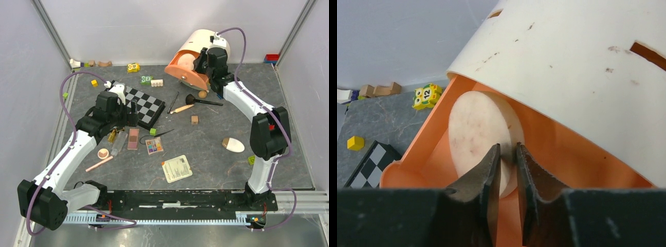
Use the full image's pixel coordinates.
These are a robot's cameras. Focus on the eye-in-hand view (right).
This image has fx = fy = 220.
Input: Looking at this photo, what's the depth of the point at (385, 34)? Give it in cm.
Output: Maybe 42.3 centimetres.
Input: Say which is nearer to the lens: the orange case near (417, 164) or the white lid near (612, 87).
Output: The closer one is the white lid.
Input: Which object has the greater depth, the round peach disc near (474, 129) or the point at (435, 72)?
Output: That would be the point at (435, 72).
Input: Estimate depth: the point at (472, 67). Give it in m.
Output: Estimated at 0.150 metres.
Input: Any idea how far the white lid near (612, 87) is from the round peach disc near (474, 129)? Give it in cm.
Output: Looks like 10.4 centimetres.
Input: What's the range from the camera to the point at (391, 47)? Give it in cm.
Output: The camera is 46.0 centimetres from the point at (391, 47).
